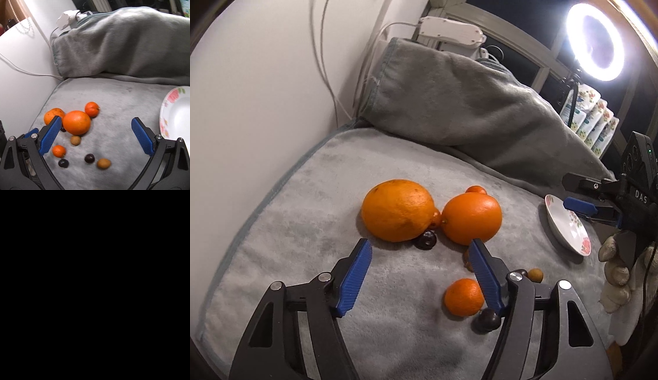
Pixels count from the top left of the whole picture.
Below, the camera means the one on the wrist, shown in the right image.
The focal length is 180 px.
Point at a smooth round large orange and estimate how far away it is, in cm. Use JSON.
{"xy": [471, 218], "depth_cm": 18.4}
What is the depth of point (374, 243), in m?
0.171
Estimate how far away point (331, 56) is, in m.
0.177
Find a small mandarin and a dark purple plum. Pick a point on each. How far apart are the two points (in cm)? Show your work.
Small mandarin: pixel (463, 297), depth: about 13.0 cm
Dark purple plum: pixel (425, 240), depth: about 18.4 cm
Difference in the image plane: about 4.8 cm
Depth difference = 18.4 - 13.0 = 5.4 cm
Total distance = sqrt(difference in the image plane^2 + depth difference^2) = sqrt(4.8^2 + 5.4^2) = 7.2 cm
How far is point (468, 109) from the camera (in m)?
0.304
